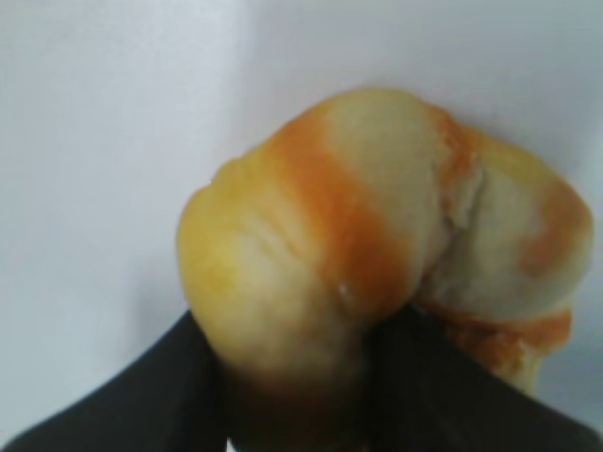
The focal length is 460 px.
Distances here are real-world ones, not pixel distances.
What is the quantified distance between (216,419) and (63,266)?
0.068 m

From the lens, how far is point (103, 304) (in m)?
0.129

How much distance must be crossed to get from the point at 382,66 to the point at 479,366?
6.1 cm

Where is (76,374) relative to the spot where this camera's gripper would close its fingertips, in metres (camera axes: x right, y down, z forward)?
(-0.067, 0.025, 0.020)

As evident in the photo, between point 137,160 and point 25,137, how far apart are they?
26 mm

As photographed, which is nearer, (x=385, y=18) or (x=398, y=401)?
(x=398, y=401)

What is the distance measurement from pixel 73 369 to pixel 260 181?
100mm

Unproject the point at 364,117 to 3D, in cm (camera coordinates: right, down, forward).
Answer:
(1.1, -1.7, 8.4)

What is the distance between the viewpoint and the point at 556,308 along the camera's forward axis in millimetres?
99

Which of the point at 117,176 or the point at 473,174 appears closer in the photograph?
the point at 473,174

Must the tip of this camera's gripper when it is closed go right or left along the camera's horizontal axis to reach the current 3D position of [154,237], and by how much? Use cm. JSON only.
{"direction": "left", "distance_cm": 3.7}

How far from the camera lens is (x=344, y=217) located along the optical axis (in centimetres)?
7.7

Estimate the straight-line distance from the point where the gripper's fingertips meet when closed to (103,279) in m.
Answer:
0.053

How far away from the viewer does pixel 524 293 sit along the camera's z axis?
92mm

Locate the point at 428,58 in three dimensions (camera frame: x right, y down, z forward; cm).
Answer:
(2.6, -3.1, 9.7)

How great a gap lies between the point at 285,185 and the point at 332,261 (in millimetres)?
15

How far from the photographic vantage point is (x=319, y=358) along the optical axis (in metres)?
0.078

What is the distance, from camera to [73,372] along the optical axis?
14.1 centimetres

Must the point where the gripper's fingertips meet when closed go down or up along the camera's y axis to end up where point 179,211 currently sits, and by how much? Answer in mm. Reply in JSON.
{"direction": "up", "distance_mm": 25}

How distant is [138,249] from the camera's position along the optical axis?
0.396 feet

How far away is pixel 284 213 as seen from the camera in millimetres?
78

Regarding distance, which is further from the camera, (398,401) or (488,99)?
(488,99)

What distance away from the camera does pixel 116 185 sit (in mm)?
113

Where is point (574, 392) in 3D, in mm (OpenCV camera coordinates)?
(76, 52, 131)

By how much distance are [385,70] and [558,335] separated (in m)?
0.069
